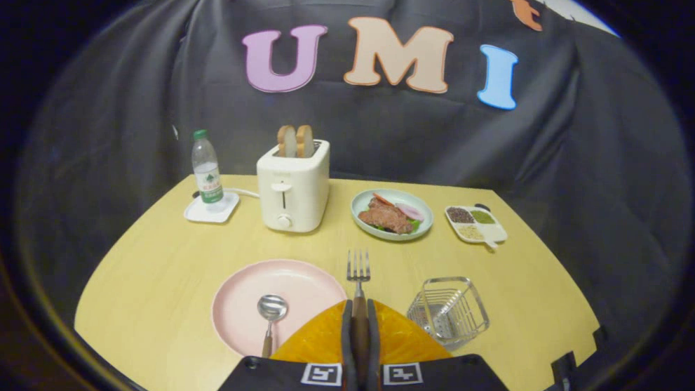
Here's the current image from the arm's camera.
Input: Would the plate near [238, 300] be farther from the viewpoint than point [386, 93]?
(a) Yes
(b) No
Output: b
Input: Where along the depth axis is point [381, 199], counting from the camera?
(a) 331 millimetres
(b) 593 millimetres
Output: b
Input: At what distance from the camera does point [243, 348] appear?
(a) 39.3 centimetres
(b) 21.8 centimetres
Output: b
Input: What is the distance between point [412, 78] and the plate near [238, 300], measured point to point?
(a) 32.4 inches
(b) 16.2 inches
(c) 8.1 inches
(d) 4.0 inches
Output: a
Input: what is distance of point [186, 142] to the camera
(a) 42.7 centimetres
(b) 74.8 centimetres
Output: b
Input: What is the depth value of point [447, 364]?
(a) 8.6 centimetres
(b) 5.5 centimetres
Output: b
